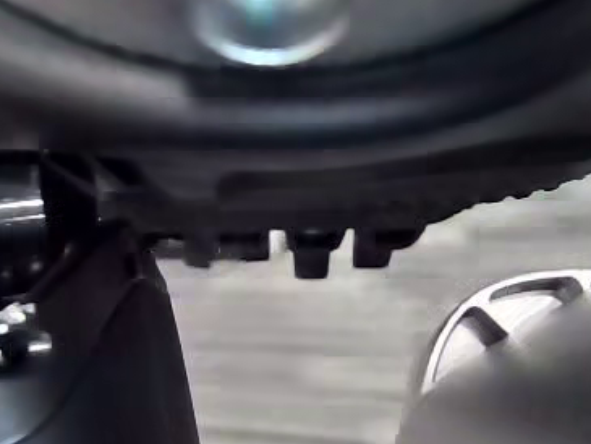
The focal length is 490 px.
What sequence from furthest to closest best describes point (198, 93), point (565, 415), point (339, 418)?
point (339, 418) → point (565, 415) → point (198, 93)

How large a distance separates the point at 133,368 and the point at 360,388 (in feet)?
1.934

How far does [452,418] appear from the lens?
0.538ft

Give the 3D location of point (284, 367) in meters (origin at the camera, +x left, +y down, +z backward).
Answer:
(0.014, 0.189, -0.622)

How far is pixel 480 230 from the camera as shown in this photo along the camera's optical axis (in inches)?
25.84

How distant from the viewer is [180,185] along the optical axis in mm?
62

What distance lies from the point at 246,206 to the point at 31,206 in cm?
2.9

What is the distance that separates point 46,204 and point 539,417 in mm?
141

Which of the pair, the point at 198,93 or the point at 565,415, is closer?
the point at 198,93

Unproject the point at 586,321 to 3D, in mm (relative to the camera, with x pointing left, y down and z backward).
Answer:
(-96, 34, -175)

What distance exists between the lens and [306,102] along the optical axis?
0.053 metres

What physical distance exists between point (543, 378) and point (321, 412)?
48.8cm

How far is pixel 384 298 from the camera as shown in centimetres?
63.9

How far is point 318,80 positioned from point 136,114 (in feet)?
0.063

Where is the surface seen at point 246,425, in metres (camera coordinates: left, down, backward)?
(0.061, 0.262, -0.601)

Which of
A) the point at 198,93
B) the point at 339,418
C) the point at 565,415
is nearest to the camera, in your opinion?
the point at 198,93

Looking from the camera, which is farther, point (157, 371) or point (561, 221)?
point (561, 221)

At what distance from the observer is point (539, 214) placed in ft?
2.153

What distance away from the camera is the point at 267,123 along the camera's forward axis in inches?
2.08

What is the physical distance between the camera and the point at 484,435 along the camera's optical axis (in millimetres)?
147

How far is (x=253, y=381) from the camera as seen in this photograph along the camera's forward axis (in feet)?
2.031

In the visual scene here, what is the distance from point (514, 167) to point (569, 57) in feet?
0.048

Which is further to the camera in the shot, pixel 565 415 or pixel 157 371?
pixel 565 415
